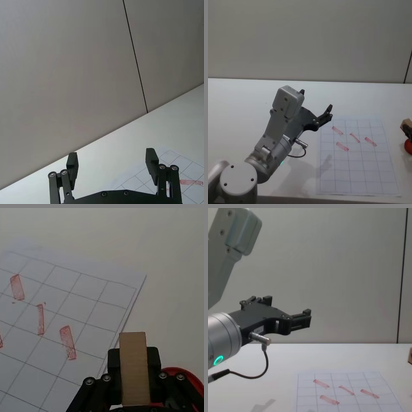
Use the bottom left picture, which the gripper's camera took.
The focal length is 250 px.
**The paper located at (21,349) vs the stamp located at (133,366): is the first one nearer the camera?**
no

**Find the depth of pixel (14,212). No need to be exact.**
The camera is 40 cm from pixel (14,212).

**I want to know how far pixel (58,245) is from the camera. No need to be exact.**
It's roughly 36 cm from the lens.

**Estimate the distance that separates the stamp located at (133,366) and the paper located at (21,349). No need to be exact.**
The distance is about 17 cm.

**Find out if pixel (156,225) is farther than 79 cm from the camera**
no

